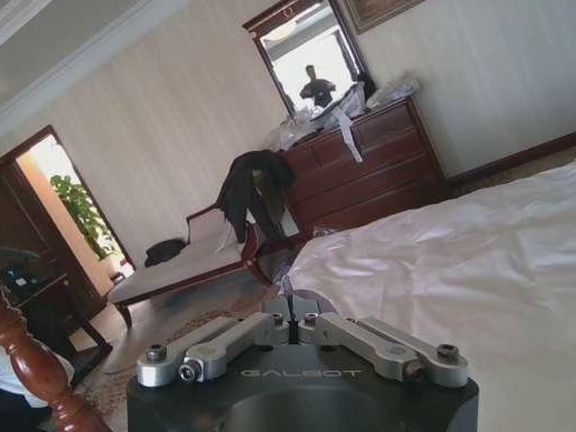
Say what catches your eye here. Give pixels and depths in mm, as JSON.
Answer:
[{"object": "bed", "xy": [494, 259], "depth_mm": 1162}, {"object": "pole", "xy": [16, 349], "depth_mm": 870}]

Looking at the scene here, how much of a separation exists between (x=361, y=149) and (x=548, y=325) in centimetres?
238.2

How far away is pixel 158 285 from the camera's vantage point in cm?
377.3

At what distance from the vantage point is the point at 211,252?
3.618m

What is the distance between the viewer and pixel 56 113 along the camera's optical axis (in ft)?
14.140

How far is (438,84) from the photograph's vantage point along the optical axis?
3.304m

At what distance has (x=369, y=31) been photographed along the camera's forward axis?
3.282 m

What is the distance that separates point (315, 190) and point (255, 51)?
4.176 feet

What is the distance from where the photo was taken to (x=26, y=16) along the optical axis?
111.63 inches

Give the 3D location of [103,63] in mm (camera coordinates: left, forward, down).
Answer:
(1725, 3952, -1430)

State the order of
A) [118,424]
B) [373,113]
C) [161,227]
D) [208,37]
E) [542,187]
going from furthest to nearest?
[161,227]
[208,37]
[373,113]
[118,424]
[542,187]

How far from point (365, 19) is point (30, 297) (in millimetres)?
3313

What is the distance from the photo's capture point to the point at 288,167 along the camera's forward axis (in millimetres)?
3327

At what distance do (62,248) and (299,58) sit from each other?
359.8cm

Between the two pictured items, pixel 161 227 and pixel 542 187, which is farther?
pixel 161 227

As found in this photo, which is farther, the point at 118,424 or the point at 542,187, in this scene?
the point at 118,424

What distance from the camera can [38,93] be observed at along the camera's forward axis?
4.273m

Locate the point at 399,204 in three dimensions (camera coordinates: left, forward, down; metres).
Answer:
(-0.810, 3.215, -0.082)
